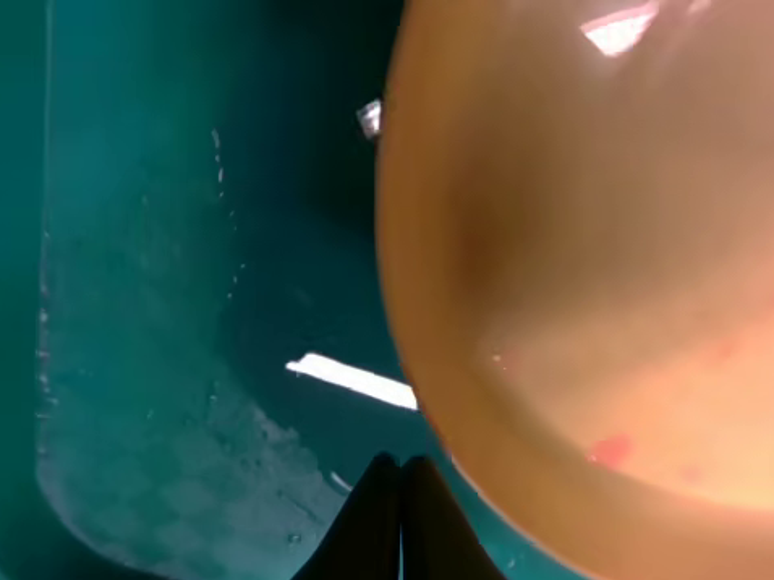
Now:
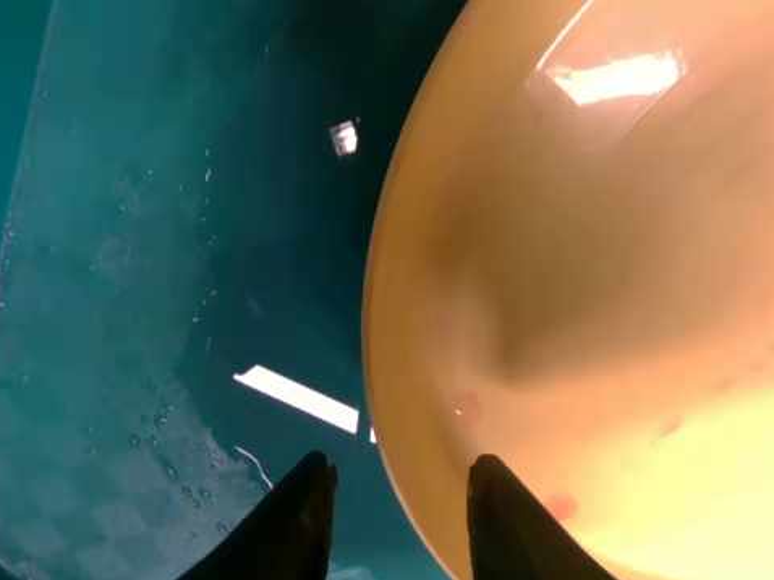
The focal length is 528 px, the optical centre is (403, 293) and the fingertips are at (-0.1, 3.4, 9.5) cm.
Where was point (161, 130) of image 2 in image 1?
[166, 119]
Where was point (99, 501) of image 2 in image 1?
[167, 481]
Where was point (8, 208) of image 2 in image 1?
[43, 213]
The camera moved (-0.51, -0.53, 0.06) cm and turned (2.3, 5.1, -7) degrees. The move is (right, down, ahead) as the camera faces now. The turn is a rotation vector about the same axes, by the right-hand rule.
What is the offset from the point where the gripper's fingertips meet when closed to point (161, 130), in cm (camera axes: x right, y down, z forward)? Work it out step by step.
In image 1: (166, 119)
Lens distortion: small
Without the rotation = (166, 119) rotated by (-2.3, -5.1, 7) degrees = (134, 104)
Disparity in x = 134 − 161 = -27 px
Pixels from centre = 134 − 403 = -269 px
Depth = (focal length × move right − pixels from centre × move ahead) / disparity = (528 × (-0.51) − (-269) × 0.06) / (-27) = (-269.28 − (-16.14)) / (-27) = -253.14 / (-27) = 9.4 cm
Right of the camera = (x − centre x) × depth / focal length = (161 − 403) × 9.4 / 528 = -4.3 cm
Down from the camera = (y − centre y) × depth / focal length = (130 − 293) × 9.4 / 528 = -2.9 cm
From the fingertips = (right, down, depth) − fingertips = (-4.3, -2.9, 9.4) − (-0.1, 3.4, 9.5) = (-4.2, -6.3, -0.1) cm
If I closed now, would that point be between the fingertips? no
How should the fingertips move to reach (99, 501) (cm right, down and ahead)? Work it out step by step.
In image 1: (167, 481)
Lens distortion: small
Without the rotation = (167, 481) rotated by (-2.3, -5.1, 7) degrees = (80, 480)
Disparity in y = 480 − 501 = -21 px
Pixels from centre = 480 − 293 = 187 px
Depth = (focal length × move down − pixels from centre × move ahead) / disparity = (528 × (-0.53) − 187 × 0.06) / (-21) = (-279.84 − 11.22) / (-21) = -291.06 / (-21) = 13.9 cm
Right of the camera = (x − centre x) × depth / focal length = (99 − 403) × 13.9 / 528 = -8.0 cm
Down from the camera = (y − centre y) × depth / focal length = (501 − 293) × 13.9 / 528 = 5.5 cm
From the fingertips = (right, down, depth) − fingertips = (-8.0, 5.5, 13.9) − (-0.1, 3.4, 9.5) = (-7.9, 2.1, 4.4) cm
If I closed now, would that point be between the fingertips? no
